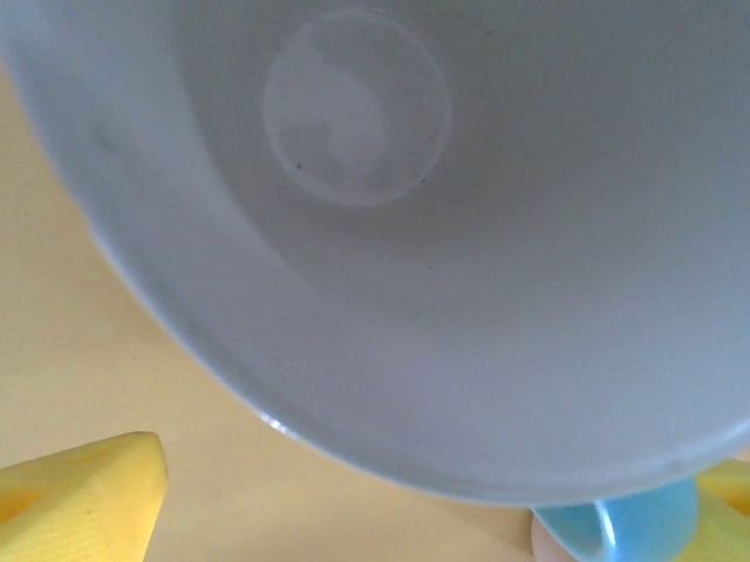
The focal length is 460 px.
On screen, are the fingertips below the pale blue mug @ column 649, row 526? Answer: no
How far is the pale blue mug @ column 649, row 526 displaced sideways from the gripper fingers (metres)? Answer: right 0.044 m
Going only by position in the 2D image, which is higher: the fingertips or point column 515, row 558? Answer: the fingertips
